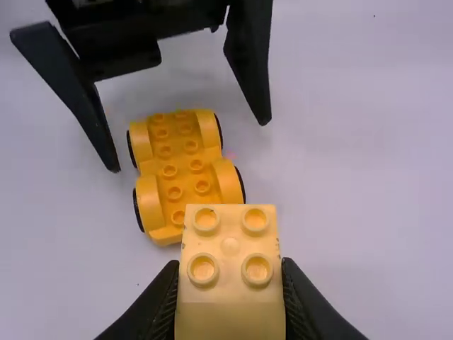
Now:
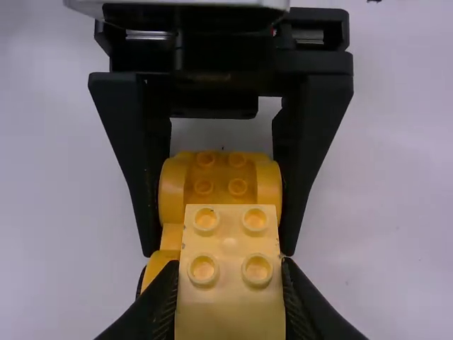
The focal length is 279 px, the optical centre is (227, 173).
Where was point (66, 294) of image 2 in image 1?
[72, 229]
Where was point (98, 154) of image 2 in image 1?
[76, 136]
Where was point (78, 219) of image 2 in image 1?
[70, 181]
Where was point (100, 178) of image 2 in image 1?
[82, 152]
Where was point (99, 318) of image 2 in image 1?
[100, 238]
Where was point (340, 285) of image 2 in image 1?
[271, 188]
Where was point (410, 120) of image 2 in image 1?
[313, 79]
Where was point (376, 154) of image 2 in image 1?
[291, 104]
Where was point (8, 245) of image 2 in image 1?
[18, 207]
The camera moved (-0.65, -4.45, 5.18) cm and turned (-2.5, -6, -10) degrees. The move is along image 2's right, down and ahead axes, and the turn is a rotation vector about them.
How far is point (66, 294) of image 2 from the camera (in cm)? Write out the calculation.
In image 1: (72, 229)
Lens distortion: small
With the camera's turn undone = (72, 229) rotated by (2.5, 6, 10) degrees = (103, 190)
Disparity in y = 190 − 294 = -104 px
Pixels from centre = 190 − 173 = 17 px
Depth = (focal length × move down − pixels from centre × move ahead) ÷ disparity = (279 × (-4.45) − 17 × 5.18) ÷ (-104) = (-1241.55 − 88.06) ÷ (-104) = -1329.61 ÷ (-104) = 12.8 cm
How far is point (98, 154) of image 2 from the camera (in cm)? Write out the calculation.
In image 1: (76, 136)
Lens distortion: small
With the camera's turn undone = (76, 136) rotated by (2.5, 6, 10) degrees = (120, 103)
Disparity in y = 103 − 154 = -51 px
Pixels from centre = 103 − 173 = -70 px
Depth = (focal length × move down − pixels from centre × move ahead) ÷ disparity = (279 × (-4.45) − (-70) × 5.18) ÷ (-51) = (-1241.55 − (-362.6)) ÷ (-51) = -878.95 ÷ (-51) = 17.2 cm
